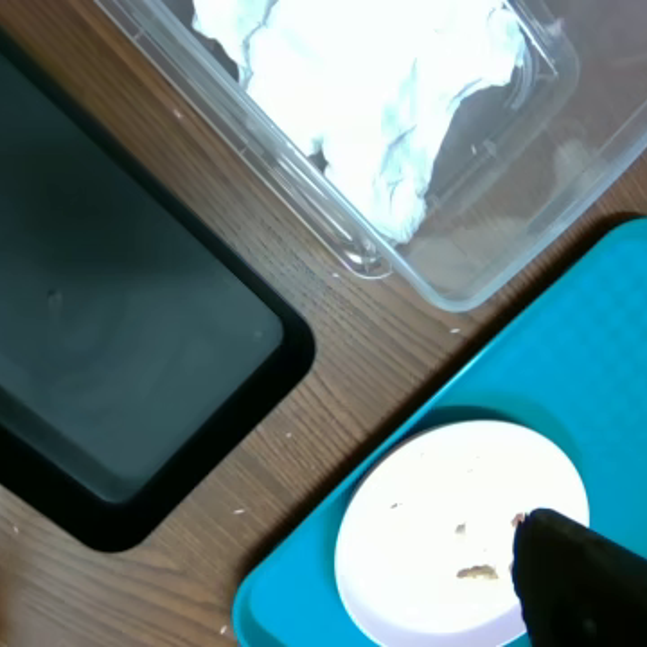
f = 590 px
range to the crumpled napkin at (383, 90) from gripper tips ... 30 centimetres
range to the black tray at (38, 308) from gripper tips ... 28 centimetres
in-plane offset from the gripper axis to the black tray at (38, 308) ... left 12 centimetres; down 7 centimetres
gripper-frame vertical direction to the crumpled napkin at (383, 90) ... up
